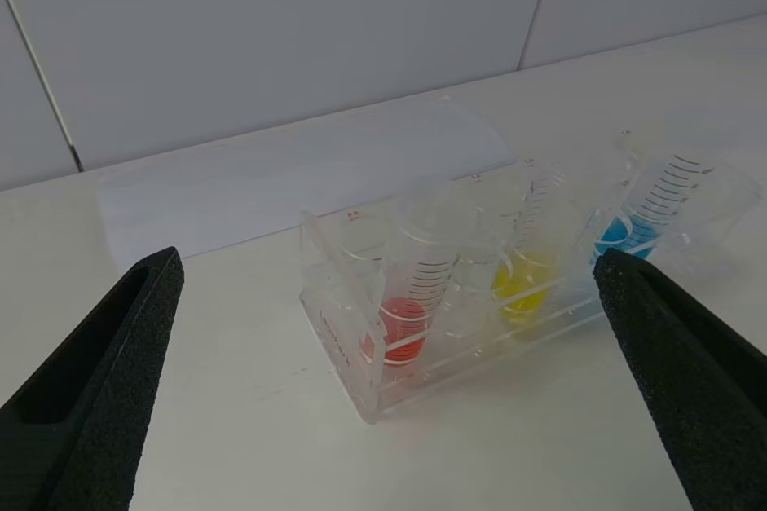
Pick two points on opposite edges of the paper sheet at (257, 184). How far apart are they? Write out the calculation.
Physical size ~ 30.3 cm
Edge pixels: (104, 223), (489, 127)
Size in pixels = sqrt((489 - 104)**2 + (223 - 127)**2) = 397 px
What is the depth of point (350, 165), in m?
0.39
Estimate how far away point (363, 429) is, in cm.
26.6
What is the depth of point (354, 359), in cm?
28.0
